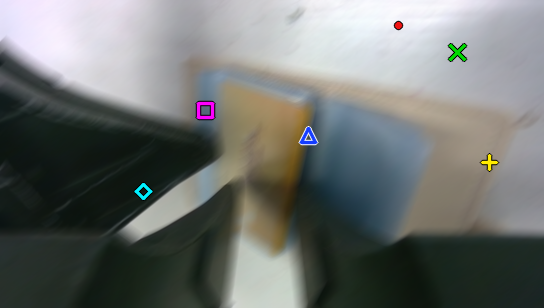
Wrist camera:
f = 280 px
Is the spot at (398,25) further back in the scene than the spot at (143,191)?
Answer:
No
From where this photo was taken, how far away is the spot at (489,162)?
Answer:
0.099 meters
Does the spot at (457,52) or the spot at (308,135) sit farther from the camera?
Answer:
The spot at (308,135)
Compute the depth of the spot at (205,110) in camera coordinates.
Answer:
0.163 meters
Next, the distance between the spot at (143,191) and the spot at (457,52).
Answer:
0.146 meters
